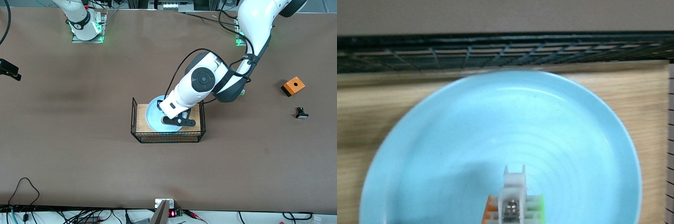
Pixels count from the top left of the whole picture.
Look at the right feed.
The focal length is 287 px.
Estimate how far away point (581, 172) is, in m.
0.231
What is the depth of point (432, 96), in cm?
17.8
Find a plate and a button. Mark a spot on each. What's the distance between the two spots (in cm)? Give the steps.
Plate: at (481, 146), depth ~ 20.3 cm
Button: at (512, 213), depth ~ 12.5 cm
Difference in the image plane ~ 3.9 cm
Depth difference = 20.3 - 12.5 = 7.8 cm
Total distance = sqrt(difference in the image plane**2 + depth difference**2) = sqrt(3.9**2 + 7.8**2) = 8.7 cm
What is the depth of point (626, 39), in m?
0.122
